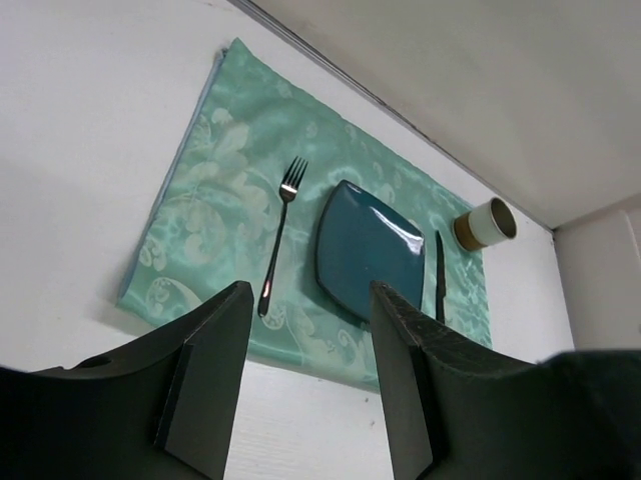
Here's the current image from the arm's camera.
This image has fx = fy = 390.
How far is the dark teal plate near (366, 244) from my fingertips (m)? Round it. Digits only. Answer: 0.38
